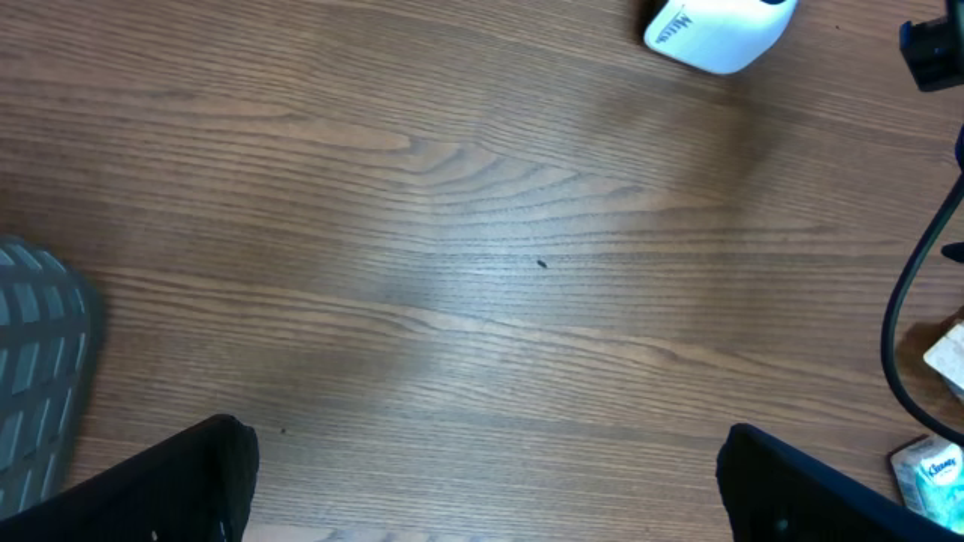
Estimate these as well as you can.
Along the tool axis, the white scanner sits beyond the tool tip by 328 millimeters.
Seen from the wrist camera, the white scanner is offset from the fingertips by 169 millimeters to the right.
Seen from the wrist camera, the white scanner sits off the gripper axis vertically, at 72 millimeters up.
